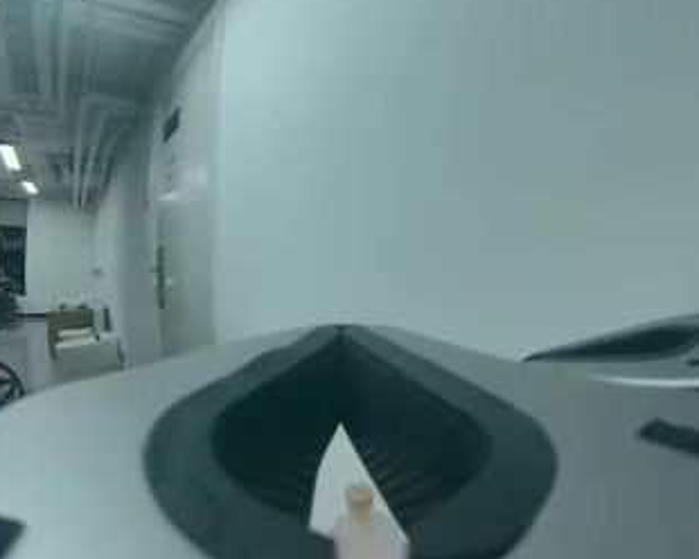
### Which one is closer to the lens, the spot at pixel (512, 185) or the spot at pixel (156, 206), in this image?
The spot at pixel (512, 185).

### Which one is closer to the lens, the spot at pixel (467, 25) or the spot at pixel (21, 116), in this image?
The spot at pixel (467, 25).

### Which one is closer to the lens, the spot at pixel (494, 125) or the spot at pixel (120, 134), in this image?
The spot at pixel (494, 125).

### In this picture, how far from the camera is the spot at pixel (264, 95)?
75.5 centimetres.

